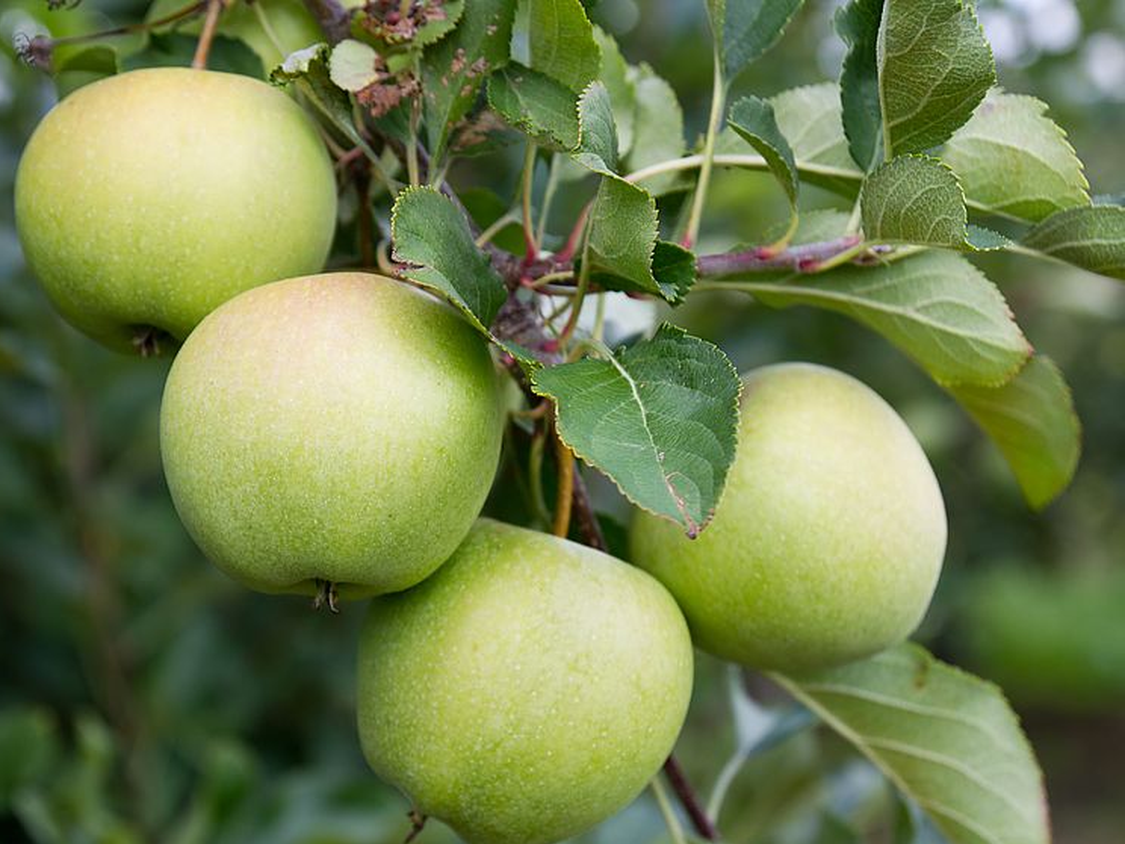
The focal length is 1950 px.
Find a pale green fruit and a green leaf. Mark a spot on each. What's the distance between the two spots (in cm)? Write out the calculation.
Pale green fruit: at (330, 433), depth ≈ 39.1 cm
Green leaf: at (915, 312), depth ≈ 44.1 cm
Difference across the image ≈ 13.2 cm
Depth difference = 44.1 − 39.1 = 5.0 cm
Distance = √(difference across the image² + depth difference²) = √(13.2² + 5.0²) = 14.1 cm
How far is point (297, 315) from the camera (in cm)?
39.9
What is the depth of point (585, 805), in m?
0.426
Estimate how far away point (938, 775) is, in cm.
51.0
